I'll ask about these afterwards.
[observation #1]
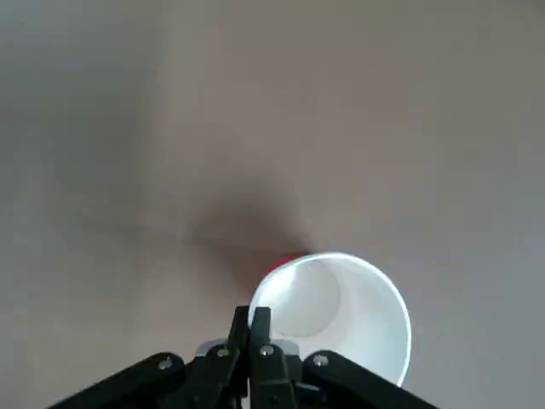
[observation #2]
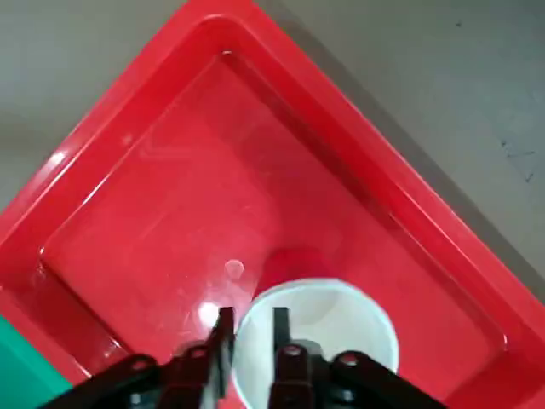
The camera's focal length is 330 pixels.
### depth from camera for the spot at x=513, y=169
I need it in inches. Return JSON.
{"answer_in": 8.5}

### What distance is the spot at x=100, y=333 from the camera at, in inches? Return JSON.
{"answer_in": 9.3}

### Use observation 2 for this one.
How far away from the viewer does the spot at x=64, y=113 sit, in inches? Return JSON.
{"answer_in": 9.2}

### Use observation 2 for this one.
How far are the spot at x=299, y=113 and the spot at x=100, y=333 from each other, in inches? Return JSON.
{"answer_in": 8.3}

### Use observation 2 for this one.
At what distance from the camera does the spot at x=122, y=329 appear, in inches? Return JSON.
{"answer_in": 9.6}

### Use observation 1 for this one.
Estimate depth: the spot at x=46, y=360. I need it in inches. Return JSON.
{"answer_in": 7.9}

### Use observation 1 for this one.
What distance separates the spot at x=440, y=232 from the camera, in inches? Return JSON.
{"answer_in": 9.1}

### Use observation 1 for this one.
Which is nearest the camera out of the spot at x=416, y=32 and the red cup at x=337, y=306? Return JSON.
{"answer": "red cup at x=337, y=306"}

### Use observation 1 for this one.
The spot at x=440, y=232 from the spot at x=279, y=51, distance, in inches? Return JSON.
{"answer_in": 6.7}

